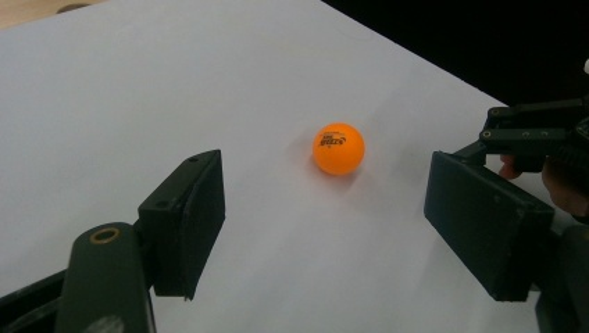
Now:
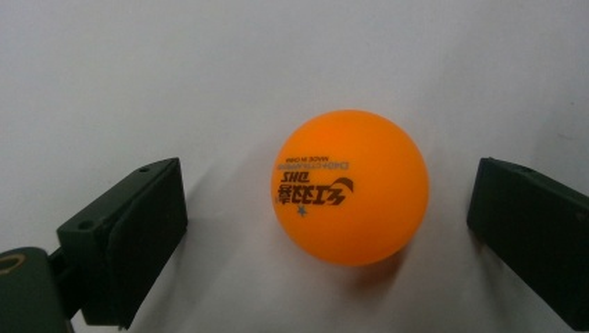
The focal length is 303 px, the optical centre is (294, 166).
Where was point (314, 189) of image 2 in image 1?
[334, 139]
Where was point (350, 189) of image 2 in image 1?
[345, 140]
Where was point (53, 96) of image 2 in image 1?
[204, 99]
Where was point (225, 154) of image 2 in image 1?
[285, 137]
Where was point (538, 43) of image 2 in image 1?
[408, 121]
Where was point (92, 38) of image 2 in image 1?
[218, 77]
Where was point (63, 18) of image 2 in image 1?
[202, 65]
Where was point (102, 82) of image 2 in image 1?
[226, 98]
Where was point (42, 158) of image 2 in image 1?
[204, 123]
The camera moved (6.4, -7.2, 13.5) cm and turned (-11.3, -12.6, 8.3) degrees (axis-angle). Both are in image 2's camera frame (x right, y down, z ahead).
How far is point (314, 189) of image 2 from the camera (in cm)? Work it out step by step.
In image 1: (334, 139)
Lens distortion: small
Corrected for the turn = (334, 139) rotated by (11.3, 12.6, -8.3) degrees = (399, 62)
Shift in y = 62 - 189 = -127 px
Pixels from centre = 62 - 166 = -104 px
Depth = (focal length · move down - pixels from centre · move ahead) / shift = (303 · (-7.2) - (-104) · 13.5) / (-127) = (-2181.6 - (-1404)) / (-127) = -777.6 / (-127) = 6.1 cm
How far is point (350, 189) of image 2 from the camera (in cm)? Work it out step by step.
In image 1: (345, 140)
Lens distortion: small
Corrected for the turn = (345, 140) rotated by (11.3, 12.6, -8.3) degrees = (412, 61)
Shift in y = 61 - 189 = -128 px
Pixels from centre = 61 - 166 = -105 px
Depth = (focal length · move down - pixels from centre · move ahead) / shift = (303 · (-7.2) - (-105) · 13.5) / (-128) = (-2181.6 - (-1417.5)) / (-128) = -764.1 / (-128) = 6.0 cm
